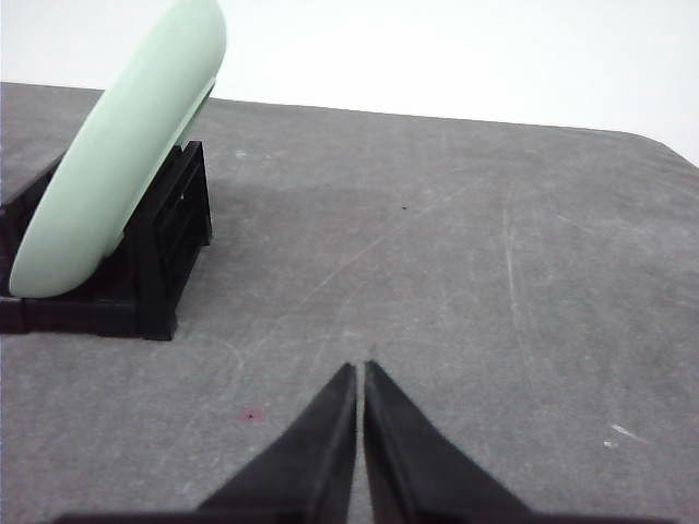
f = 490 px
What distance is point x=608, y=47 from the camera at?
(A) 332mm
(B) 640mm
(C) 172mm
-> (B)
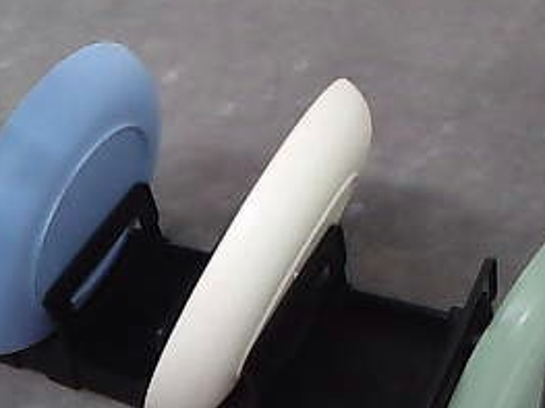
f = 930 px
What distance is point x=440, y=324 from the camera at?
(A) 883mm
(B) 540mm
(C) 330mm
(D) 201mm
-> (B)
